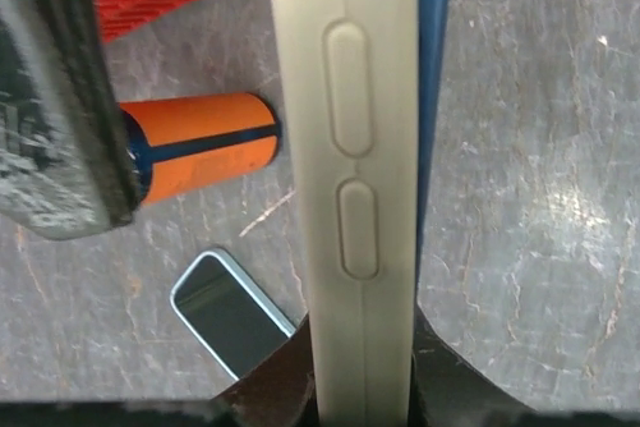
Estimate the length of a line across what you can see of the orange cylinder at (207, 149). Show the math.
Physical span ≈ 5.2 cm
Edge pixels: (197, 97), (214, 183)
Span in pixels = √((214 - 197)² + (183 - 97)²) = 88 px
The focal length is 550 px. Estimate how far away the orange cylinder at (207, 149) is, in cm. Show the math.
Distance = focal length · physical span / span in pixels = 550 · 5.2 / 88 = 32.5 cm
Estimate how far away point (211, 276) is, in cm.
44.4
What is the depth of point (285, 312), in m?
0.436
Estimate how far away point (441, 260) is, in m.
0.372
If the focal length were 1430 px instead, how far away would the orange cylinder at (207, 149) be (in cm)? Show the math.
Distance = focal length · physical span / span in pixels = 1430 · 5.2 / 88 = 84.5 cm
